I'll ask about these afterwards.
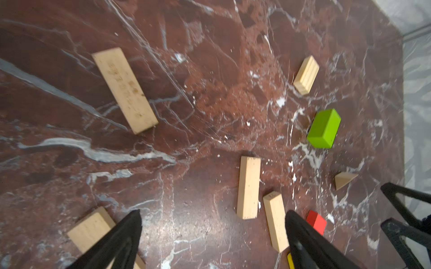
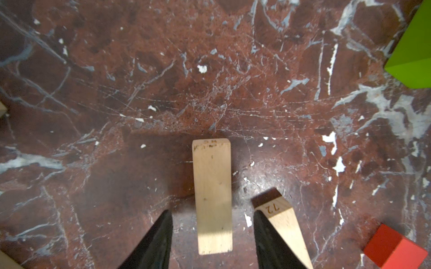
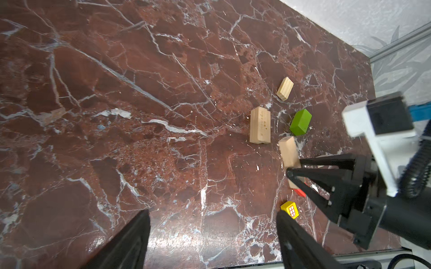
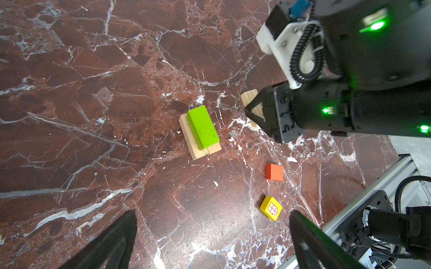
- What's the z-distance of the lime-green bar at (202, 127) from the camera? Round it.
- 24 centimetres
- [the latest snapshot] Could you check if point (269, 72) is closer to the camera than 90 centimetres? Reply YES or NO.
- YES
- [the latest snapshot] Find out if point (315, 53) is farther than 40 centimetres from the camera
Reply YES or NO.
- NO
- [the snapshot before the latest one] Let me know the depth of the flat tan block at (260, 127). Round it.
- 34 centimetres
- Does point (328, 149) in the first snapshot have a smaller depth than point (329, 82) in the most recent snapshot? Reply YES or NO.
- NO
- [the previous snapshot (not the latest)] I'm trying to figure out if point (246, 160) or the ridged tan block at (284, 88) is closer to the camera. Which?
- point (246, 160)
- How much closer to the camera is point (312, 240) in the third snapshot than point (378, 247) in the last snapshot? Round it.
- 29 centimetres
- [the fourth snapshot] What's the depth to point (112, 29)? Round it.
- 28 centimetres
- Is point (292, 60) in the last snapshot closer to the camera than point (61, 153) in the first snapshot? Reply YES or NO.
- NO
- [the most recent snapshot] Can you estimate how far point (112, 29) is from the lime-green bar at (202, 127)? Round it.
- 25 centimetres
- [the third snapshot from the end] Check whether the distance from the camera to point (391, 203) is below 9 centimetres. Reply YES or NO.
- NO
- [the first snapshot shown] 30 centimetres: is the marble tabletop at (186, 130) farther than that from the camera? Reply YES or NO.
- NO
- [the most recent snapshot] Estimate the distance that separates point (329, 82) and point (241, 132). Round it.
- 19 centimetres
